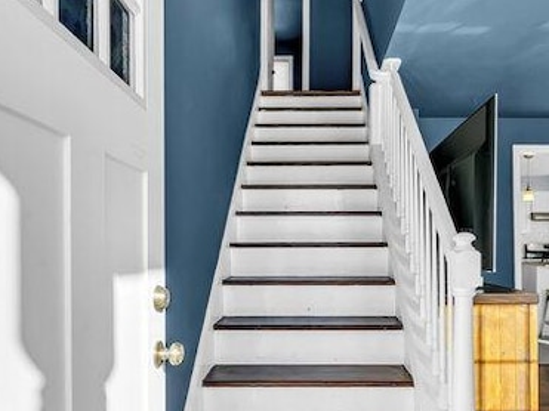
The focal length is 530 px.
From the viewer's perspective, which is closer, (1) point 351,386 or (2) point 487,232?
(1) point 351,386

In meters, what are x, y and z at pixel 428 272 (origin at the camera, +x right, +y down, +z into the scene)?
(0.58, 0.25, 1.93)

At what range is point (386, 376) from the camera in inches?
78.4

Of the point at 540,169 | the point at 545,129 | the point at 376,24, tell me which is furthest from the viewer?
the point at 540,169

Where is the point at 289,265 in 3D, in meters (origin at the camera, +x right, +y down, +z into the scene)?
(0.08, 0.31, 2.73)

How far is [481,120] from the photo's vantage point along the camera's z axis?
2.39 metres

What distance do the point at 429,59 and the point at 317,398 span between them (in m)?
2.71

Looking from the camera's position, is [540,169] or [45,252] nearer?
[45,252]

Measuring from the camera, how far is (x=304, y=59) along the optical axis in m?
6.33

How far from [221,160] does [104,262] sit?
1754 millimetres

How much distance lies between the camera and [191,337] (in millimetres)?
1963

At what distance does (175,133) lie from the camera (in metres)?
1.81

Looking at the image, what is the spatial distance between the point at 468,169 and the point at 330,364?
3.95ft

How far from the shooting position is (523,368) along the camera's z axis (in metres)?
2.32

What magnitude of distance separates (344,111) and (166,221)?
2.86 meters

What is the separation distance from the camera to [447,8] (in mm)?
2952

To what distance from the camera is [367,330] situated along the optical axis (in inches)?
86.1

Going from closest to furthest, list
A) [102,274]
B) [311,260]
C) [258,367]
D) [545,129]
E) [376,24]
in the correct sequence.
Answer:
[102,274] < [258,367] < [311,260] < [376,24] < [545,129]

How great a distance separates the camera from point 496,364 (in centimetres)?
232

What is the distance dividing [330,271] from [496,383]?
0.95 m

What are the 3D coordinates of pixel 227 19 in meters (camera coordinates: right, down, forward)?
(-0.24, -0.95, 2.83)

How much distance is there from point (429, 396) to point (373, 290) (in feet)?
2.45

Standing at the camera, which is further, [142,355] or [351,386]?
[351,386]
